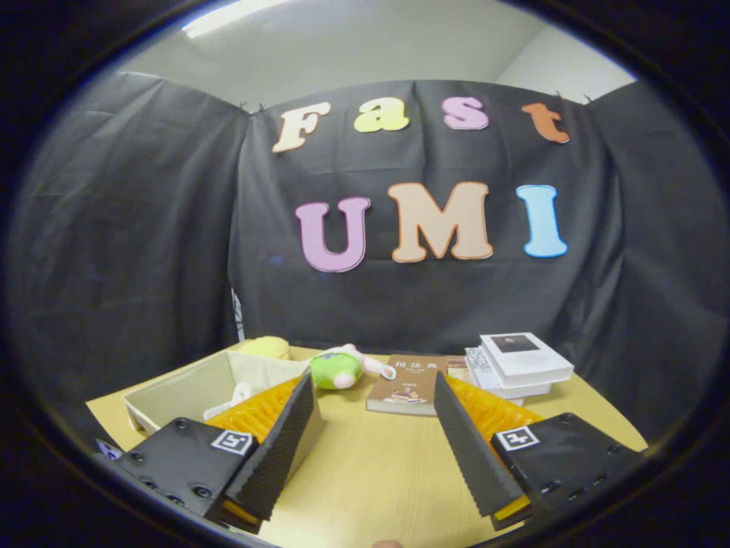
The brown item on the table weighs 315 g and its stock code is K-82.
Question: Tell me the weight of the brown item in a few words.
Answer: 315 g

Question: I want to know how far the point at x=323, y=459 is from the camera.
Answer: 29.5 cm

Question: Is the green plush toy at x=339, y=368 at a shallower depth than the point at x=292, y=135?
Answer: yes

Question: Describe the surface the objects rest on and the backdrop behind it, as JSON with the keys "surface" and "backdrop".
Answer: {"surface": "light wooden table", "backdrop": "black cloth"}

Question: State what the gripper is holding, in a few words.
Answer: Nothing, it's empty

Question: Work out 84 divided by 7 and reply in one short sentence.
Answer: 84 divided by 7 is 12.

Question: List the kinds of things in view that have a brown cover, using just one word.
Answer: Book

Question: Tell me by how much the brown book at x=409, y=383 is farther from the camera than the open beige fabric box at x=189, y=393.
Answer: 21.0 cm

